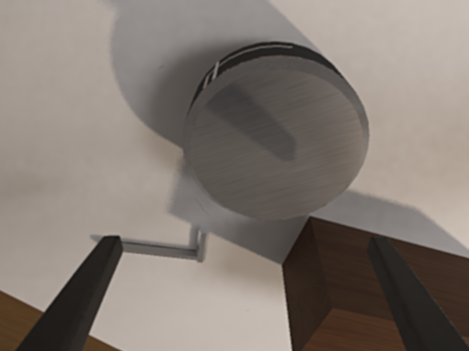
In the tool frame, the block seen at (x=362, y=321) is offset from the fingertips by 5.7 cm right, 5.1 cm down and 0.1 cm back.
In the tool frame, the can seen at (x=275, y=132) is offset from the fingertips by 1.3 cm right, 3.6 cm up and 3.0 cm forward.
In the tool frame, the hex key seen at (x=172, y=250) is offset from the fingertips by 4.9 cm left, 6.8 cm down and 6.0 cm forward.
In the tool frame, the point at (x=264, y=312) is offset from the fingertips by 1.5 cm right, 14.0 cm down and 6.4 cm forward.
Distance from the claw tips to the point at (x=439, y=176) is estimated at 13.3 cm.
